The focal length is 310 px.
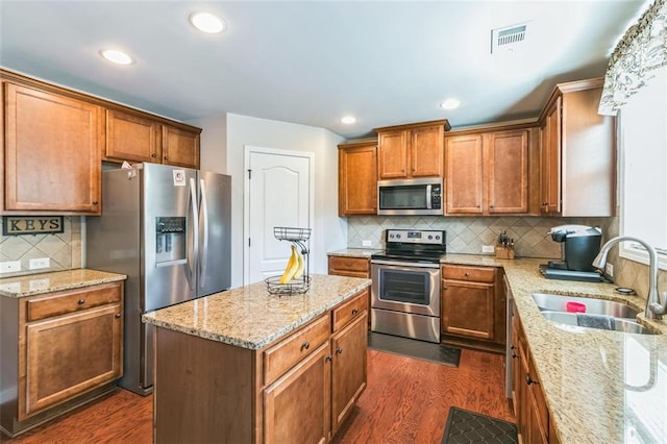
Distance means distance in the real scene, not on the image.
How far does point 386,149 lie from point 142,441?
10.9 feet

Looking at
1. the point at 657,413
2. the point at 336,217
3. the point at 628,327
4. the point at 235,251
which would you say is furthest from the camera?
the point at 336,217

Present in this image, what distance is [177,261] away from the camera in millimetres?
2541

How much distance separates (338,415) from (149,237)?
1.80 metres

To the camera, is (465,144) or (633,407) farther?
(465,144)

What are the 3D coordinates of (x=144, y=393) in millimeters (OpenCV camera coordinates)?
(-1418, 1285, 2344)

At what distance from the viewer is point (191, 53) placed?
6.63 ft

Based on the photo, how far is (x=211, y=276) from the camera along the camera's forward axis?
282cm

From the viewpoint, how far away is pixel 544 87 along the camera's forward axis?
2508 mm

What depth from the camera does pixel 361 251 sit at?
12.9 ft

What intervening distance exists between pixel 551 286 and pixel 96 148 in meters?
3.48

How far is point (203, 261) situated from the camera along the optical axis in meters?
2.71

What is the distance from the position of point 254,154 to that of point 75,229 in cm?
169

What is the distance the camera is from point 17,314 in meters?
1.89

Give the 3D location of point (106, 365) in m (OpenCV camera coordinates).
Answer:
(-1.67, 1.06, 2.30)

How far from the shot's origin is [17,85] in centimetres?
207

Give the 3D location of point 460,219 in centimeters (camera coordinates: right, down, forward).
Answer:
(150, -3, 370)

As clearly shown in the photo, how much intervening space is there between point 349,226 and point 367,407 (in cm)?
246

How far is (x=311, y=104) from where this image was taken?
2947 millimetres

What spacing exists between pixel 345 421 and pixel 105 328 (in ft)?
6.04

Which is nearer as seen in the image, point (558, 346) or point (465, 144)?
point (558, 346)

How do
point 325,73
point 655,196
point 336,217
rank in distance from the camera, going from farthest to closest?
point 336,217 > point 325,73 > point 655,196

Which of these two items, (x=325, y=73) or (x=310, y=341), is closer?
(x=310, y=341)
